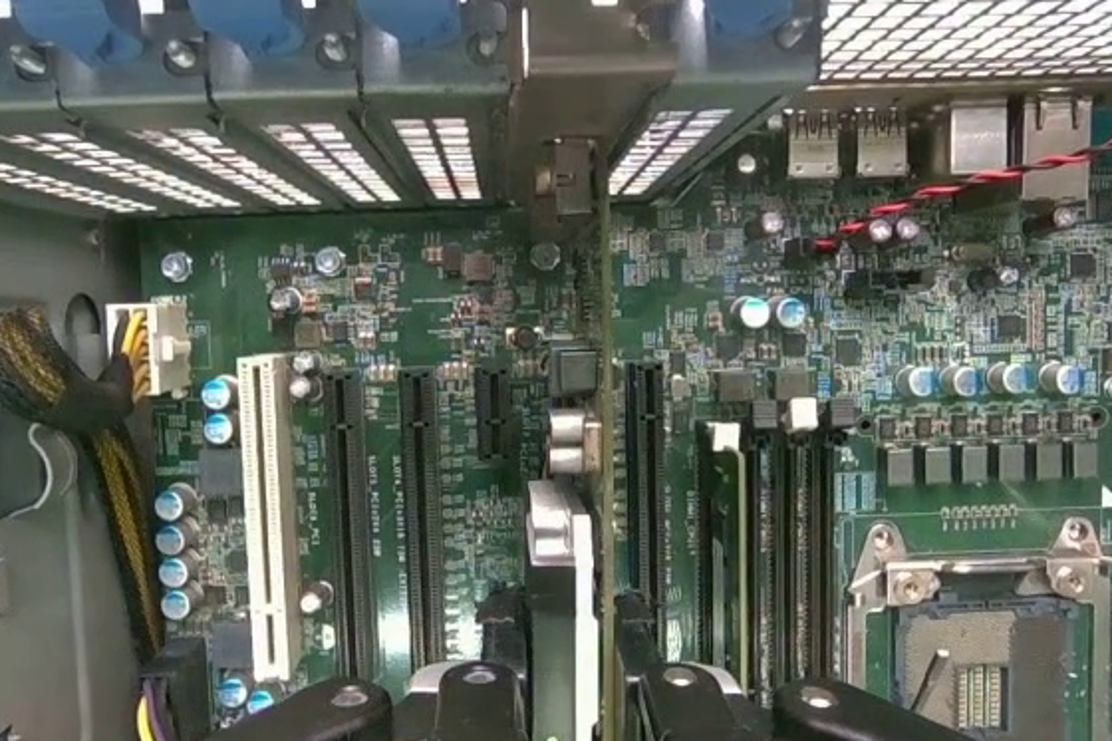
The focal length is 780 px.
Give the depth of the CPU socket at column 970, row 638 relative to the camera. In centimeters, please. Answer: Close to 22.0 centimeters.
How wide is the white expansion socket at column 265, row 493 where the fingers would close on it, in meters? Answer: Best guess: 0.013 meters.
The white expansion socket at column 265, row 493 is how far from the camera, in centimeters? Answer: Roughly 20.6 centimeters from the viewpoint.
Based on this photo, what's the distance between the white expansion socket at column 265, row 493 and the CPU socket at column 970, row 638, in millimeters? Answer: My estimate is 200 millimeters.
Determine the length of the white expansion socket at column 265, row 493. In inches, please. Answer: Somewhere around 3.4 inches.
